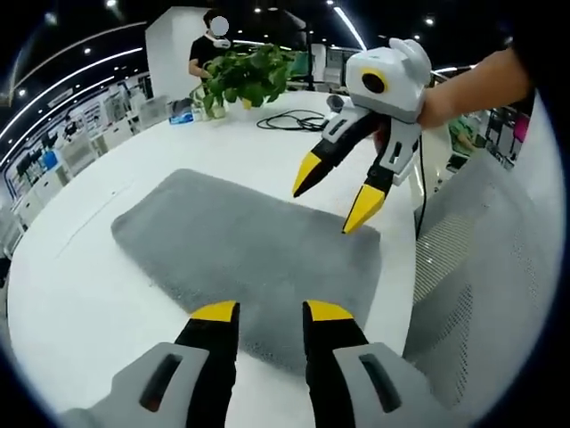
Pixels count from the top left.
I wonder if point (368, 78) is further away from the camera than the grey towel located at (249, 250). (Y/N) N
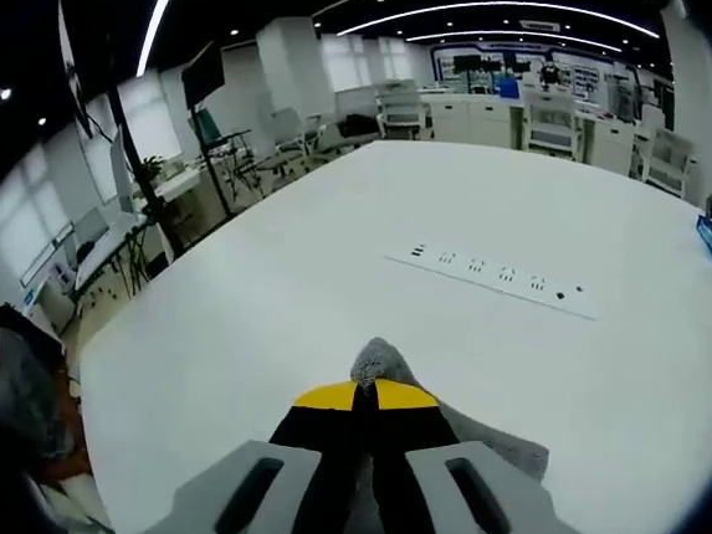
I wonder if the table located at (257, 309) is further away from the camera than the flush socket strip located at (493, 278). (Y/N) Y
